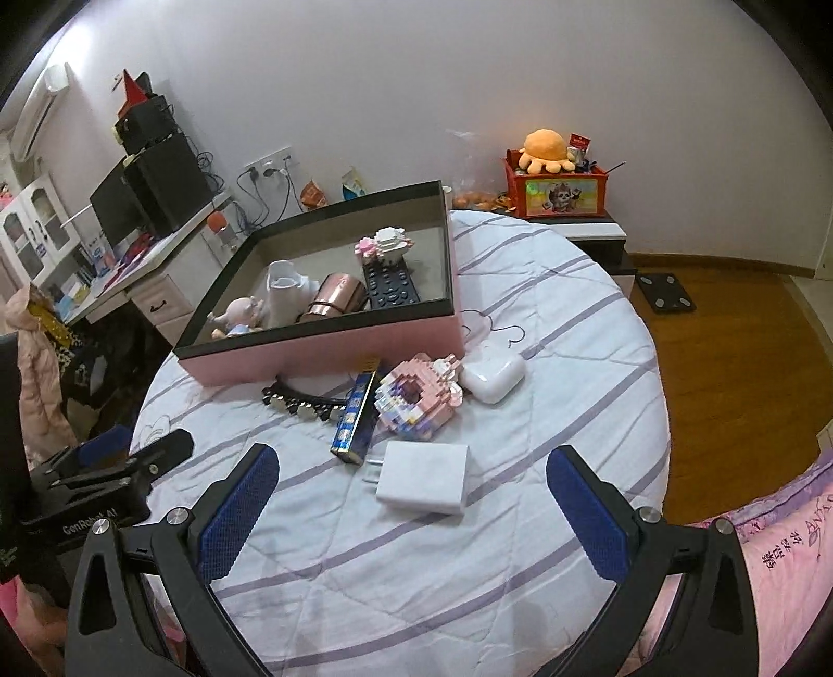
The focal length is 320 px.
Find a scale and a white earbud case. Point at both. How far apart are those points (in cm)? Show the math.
Scale: at (667, 292), depth ≈ 107.0 cm
White earbud case: at (492, 375), depth ≈ 20.7 cm
Difference in the image plane ≈ 112.7 cm
Depth difference = 107.0 - 20.7 = 86.3 cm
Straight-line distance = √(difference in the image plane² + depth difference²) = √(112.7² + 86.3²) = 141.9 cm
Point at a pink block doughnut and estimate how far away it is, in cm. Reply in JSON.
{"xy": [417, 396], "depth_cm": 21.3}
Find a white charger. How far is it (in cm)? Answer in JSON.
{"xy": [425, 479], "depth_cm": 16.9}
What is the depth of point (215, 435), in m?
0.25
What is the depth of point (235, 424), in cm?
25.4
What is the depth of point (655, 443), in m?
0.16
